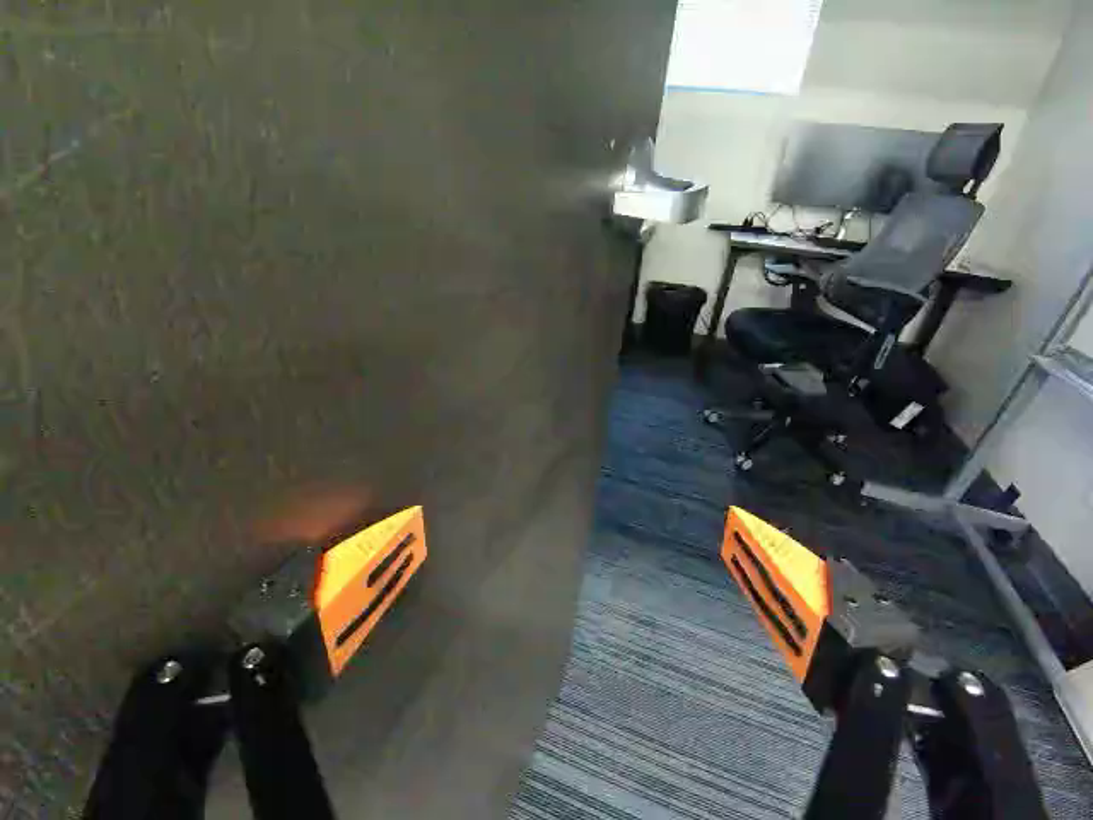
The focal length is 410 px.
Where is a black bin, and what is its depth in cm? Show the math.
Position in the image: (670, 316)
Endpoints: (644, 316), (695, 322)
Apparent size = sqrt((695 - 644)**2 + (322 - 316)**2) = 51 px
Actual size ~ 32.7 cm
Distance = focal length * actual size / apparent size = 410 * 32.7 / 51 = 262.9 cm
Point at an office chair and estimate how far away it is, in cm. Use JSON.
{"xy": [854, 299], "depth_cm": 147.5}
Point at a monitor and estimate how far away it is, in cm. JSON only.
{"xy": [837, 164], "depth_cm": 204.3}
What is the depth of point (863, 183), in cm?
204.5
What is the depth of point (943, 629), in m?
1.129
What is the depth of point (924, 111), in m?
1.904
